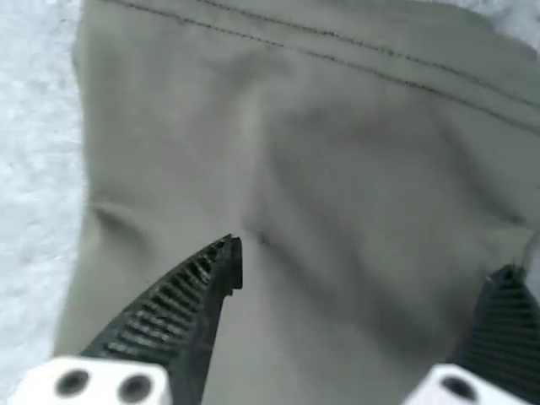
Query: Range to the spot at pixel 315,95? [mm]
Result: roughly 135 millimeters
Query: Is the spot at pixel 41,348 nearer than 380 millimeters to the camera or not? True or false?
Result: true
Query: Quick one: depth of the spot at pixel 483,37? [mm]
Result: roughly 125 millimeters
